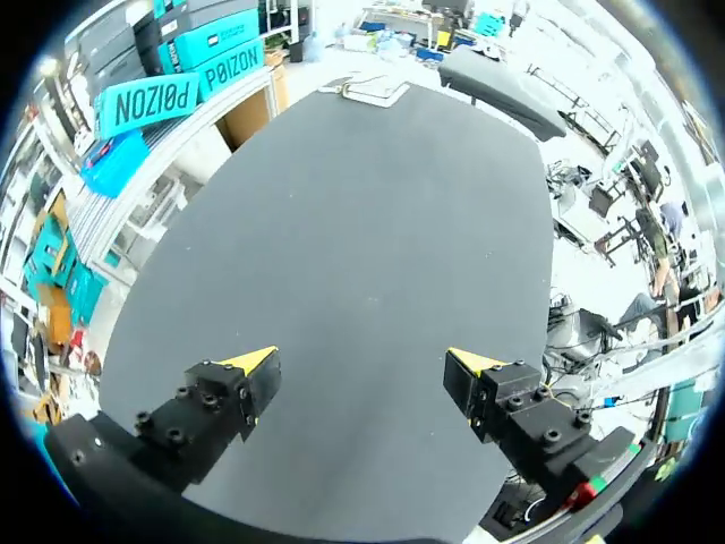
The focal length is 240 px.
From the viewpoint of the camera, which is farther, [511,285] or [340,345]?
[511,285]

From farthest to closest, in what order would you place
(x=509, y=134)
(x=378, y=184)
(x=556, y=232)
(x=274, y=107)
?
(x=556, y=232) > (x=274, y=107) > (x=509, y=134) > (x=378, y=184)

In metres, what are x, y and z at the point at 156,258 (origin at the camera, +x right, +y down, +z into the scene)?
(-0.370, -0.019, 0.315)

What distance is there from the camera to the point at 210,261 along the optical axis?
1.051 ft

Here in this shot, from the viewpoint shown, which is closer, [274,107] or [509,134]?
[509,134]

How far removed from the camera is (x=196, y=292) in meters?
0.299

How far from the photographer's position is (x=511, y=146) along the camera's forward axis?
50.5cm

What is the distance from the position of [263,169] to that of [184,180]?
1093 millimetres

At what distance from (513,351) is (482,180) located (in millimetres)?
335

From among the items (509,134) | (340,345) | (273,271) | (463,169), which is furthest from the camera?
(509,134)

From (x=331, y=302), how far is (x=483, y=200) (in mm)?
337

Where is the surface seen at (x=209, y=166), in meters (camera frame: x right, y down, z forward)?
(-0.821, -0.556, 1.007)

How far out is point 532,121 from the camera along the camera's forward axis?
73.8 centimetres

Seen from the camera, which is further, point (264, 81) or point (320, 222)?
point (264, 81)

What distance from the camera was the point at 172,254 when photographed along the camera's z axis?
320 millimetres

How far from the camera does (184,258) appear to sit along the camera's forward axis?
319mm

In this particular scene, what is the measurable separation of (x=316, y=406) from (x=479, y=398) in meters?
0.238

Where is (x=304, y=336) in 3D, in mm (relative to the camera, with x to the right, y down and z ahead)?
(-73, 84, 289)

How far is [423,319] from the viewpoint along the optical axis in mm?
308

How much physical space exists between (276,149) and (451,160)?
14.25 inches

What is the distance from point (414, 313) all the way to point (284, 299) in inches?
6.81

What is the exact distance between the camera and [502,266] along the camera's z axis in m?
0.350

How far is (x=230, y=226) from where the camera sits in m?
0.347
